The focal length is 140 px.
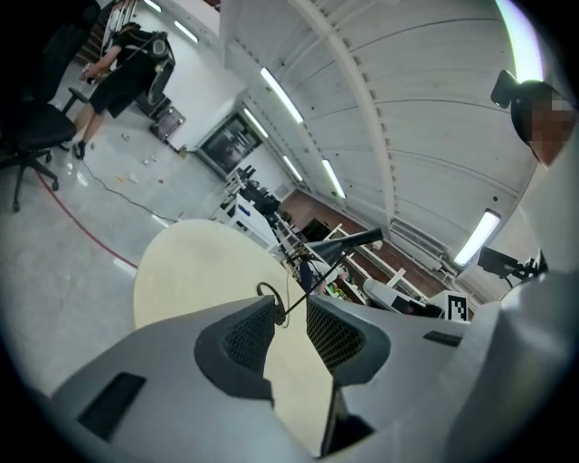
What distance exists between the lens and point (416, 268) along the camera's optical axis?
2365 mm

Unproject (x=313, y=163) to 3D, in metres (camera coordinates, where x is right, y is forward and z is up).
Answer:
(0.700, 3.938, 2.092)

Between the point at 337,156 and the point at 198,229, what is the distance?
320.2 centimetres

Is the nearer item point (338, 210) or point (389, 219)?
point (389, 219)

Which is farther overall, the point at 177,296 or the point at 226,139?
the point at 226,139

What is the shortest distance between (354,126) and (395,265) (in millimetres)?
3015

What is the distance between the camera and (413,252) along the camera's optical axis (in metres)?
2.341

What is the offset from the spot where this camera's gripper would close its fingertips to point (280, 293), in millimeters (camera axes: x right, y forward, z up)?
(-56, 526, -255)

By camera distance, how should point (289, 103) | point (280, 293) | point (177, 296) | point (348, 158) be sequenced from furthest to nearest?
1. point (348, 158)
2. point (289, 103)
3. point (280, 293)
4. point (177, 296)

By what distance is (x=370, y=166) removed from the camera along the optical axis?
7.265 feet

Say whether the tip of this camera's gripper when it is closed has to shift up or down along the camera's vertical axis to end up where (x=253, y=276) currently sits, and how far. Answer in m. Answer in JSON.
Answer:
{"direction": "down", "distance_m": 0.142}

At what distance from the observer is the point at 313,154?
3377 millimetres

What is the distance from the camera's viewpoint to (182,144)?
278.7cm

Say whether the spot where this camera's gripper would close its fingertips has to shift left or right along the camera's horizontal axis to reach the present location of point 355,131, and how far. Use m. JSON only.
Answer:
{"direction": "right", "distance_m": 1.059}

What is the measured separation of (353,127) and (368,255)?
2.588 m

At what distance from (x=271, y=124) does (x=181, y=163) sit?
288.2 cm

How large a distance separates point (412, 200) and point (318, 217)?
2688 mm

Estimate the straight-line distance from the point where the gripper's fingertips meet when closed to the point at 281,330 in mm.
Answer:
404

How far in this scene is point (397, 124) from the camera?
1.170 metres

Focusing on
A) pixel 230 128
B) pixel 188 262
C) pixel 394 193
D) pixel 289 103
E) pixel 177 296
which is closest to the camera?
pixel 177 296

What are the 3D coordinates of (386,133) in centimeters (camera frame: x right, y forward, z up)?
(131.0, 140.4, 133.5)

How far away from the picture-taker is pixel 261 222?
1.653m

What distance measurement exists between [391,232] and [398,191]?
40.61 inches

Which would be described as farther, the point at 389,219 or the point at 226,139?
the point at 226,139

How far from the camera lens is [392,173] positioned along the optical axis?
1880 mm

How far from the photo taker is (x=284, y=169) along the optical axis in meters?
4.271

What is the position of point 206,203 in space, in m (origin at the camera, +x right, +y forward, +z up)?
(-1.700, 2.492, 0.566)
